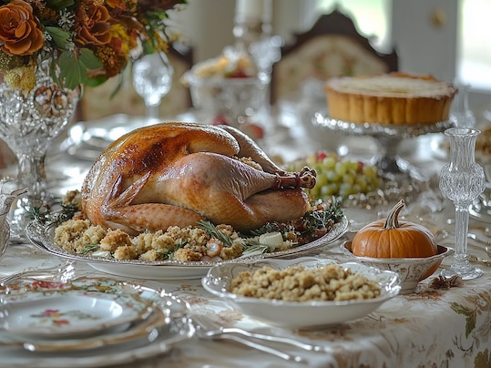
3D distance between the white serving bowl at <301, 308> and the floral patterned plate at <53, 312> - 0.3 m
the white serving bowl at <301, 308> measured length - 0.2 m
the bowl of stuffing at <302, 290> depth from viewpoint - 1.7 m
